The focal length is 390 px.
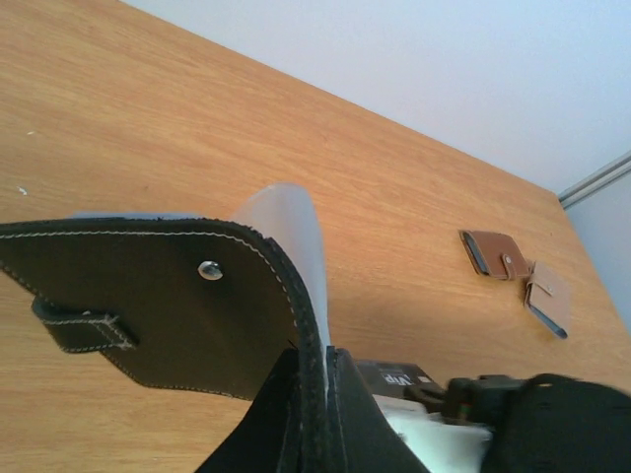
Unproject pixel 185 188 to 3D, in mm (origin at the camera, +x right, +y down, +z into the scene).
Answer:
(-123, -44, 375)

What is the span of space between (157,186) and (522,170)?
2.363 feet

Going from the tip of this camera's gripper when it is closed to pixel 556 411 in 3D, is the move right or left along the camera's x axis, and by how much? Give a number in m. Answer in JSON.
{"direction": "right", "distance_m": 0.106}

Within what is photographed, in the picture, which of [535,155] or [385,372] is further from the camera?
[535,155]

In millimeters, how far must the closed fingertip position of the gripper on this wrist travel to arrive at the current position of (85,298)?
80

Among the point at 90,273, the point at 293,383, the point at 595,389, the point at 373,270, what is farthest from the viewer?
the point at 373,270

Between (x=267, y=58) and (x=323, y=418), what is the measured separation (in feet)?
1.851

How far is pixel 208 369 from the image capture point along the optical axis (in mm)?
150

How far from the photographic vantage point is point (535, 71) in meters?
0.597

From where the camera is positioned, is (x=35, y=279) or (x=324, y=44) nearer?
(x=35, y=279)

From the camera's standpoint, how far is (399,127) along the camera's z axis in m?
0.654

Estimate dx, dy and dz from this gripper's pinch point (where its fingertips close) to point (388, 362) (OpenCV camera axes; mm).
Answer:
(76, 95, 289)

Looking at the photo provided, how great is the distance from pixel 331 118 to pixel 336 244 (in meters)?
0.222

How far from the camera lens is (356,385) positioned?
73mm

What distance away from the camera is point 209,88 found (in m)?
0.468

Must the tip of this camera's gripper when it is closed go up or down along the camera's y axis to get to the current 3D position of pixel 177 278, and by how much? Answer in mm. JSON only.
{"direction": "up", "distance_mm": 21}

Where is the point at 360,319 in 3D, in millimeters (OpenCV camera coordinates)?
(49, 88, 396)

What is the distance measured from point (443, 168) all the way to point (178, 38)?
44.8 centimetres

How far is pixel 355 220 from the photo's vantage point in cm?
47.4

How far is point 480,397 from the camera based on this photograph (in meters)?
0.239

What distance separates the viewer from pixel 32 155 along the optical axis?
31.7 cm

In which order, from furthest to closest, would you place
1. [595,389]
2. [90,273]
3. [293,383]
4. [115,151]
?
1. [115,151]
2. [595,389]
3. [90,273]
4. [293,383]

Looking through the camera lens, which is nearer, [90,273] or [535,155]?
[90,273]

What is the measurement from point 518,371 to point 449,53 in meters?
0.447

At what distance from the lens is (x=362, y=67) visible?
0.572 m

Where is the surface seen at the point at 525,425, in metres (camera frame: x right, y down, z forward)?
(0.094, 0.085, 0.169)

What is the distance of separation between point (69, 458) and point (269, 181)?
29.9cm
